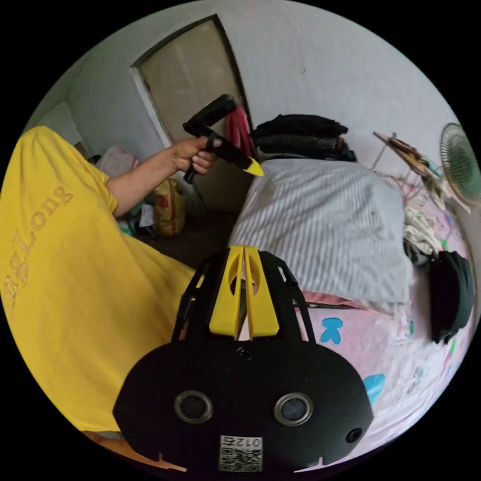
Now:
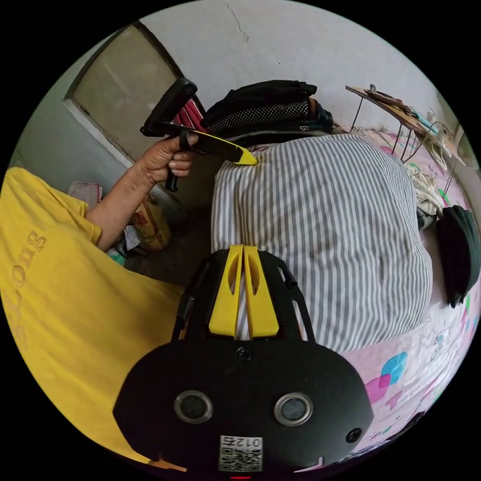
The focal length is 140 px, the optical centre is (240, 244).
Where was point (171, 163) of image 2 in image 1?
moved
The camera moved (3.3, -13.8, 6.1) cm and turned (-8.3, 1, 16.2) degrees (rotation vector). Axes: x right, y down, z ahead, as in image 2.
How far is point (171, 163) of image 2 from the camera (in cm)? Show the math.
In image 1: it moved, so can't triangulate
Estimated depth ≈ 20.7 cm
